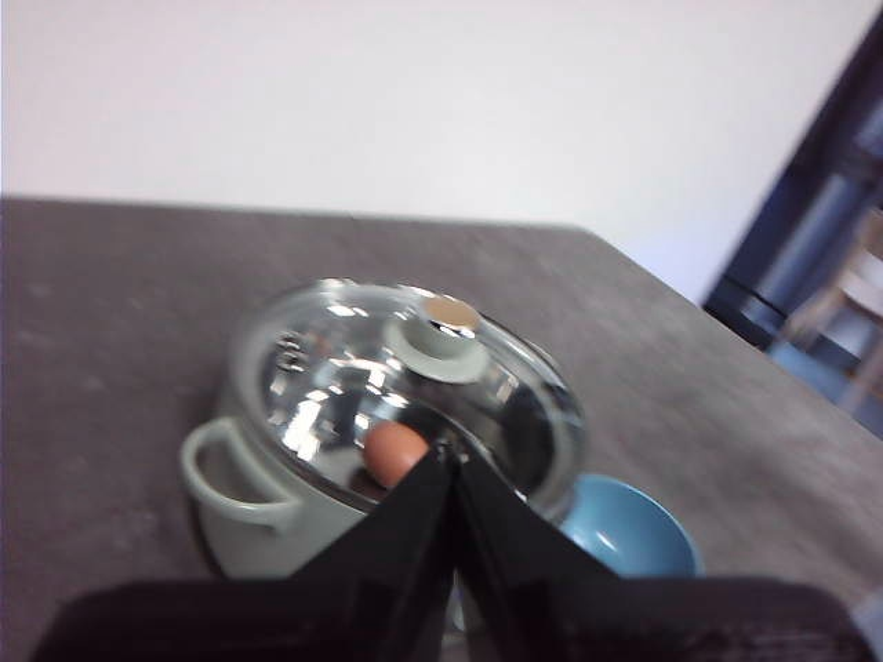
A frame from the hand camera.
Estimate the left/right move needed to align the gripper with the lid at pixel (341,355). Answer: Something like 0.078 m left.
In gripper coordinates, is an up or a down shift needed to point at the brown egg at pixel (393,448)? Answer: You'd move down.
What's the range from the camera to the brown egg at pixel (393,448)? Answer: 0.444 m or so.
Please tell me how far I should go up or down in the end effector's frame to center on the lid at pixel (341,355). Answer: The gripper should go 0.099 m down.
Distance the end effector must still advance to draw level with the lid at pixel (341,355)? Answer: 0.295 m more.
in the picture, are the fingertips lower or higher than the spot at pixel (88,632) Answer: The fingertips are higher in the picture.
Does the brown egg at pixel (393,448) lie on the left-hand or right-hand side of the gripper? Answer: Easy: left.
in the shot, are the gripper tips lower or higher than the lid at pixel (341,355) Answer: In the shot, the gripper tips appear lower than the lid at pixel (341,355).
